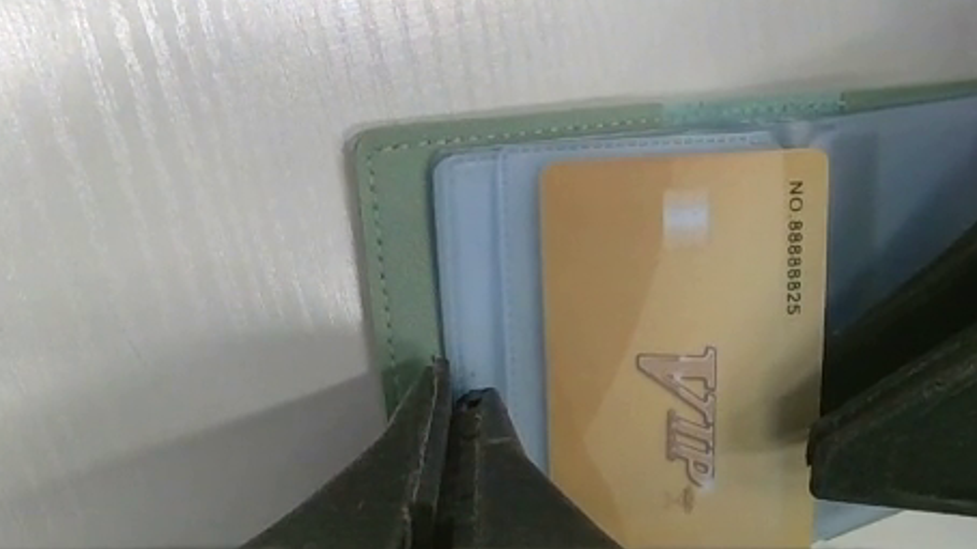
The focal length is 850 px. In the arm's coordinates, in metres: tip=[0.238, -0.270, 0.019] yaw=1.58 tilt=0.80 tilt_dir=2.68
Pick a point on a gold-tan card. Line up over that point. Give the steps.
Gold-tan card: pixel (683, 259)
Spot straight below the gripper: (453, 396)
Gap right in the image ≈ 0.038 m
Gap up in the image ≈ 0.025 m
Image right, in the arm's axes = (cos(yaw), sin(yaw)) = (cos(1.58), sin(1.58)) = (-0.009, 1.000)
Image up, in the arm's axes = (-sin(yaw), cos(yaw)) = (-1.000, -0.009)
Move = gap right · image right + gap up · image up = 0.038 · (-0.009, 1.000) + 0.025 · (-1.000, -0.009) = (-0.025, 0.038) m
Goal = tip + move = (0.238, -0.270) + (-0.025, 0.038) = (0.213, -0.232) m
Length of the move = √((-0.025)² + 0.038²) = 0.045 m
Lined up already (within 0.02 m)? 0.045 ≥ 0.02, so no
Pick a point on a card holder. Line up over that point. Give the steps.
Card holder: pixel (917, 171)
Spot straight below the gripper: (453, 396)
Gap right in the image ≈ 0.102 m
Gap up in the image ≈ 0.039 m
Image right, in the arm's axes = (cos(yaw), sin(yaw)) = (cos(1.58), sin(1.58)) = (-0.009, 1.000)
Image up, in the arm's axes = (-sin(yaw), cos(yaw)) = (-1.000, -0.009)
Move = gap right · image right + gap up · image up = 0.102 · (-0.009, 1.000) + 0.039 · (-1.000, -0.009) = (-0.040, 0.102) m
Goal = tip + move = (0.238, -0.270) + (-0.040, 0.102) = (0.198, -0.168) m
Length of the move = √((-0.040)² + 0.102²) = 0.110 m
Lined up already (within 0.02 m)? 0.110 ≥ 0.02, so no
